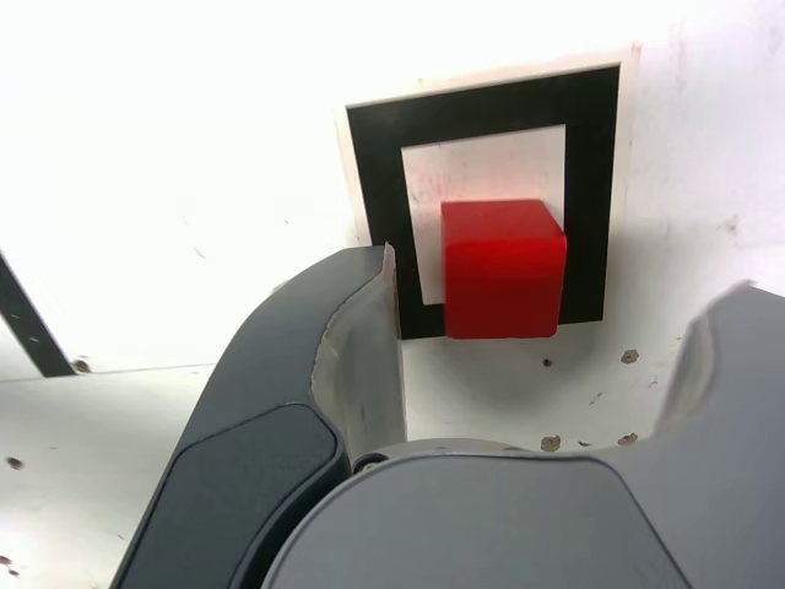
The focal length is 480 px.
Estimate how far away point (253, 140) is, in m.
0.186
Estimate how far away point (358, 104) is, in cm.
17.7
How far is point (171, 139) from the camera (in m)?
0.187
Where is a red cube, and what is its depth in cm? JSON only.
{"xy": [503, 246], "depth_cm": 15.9}
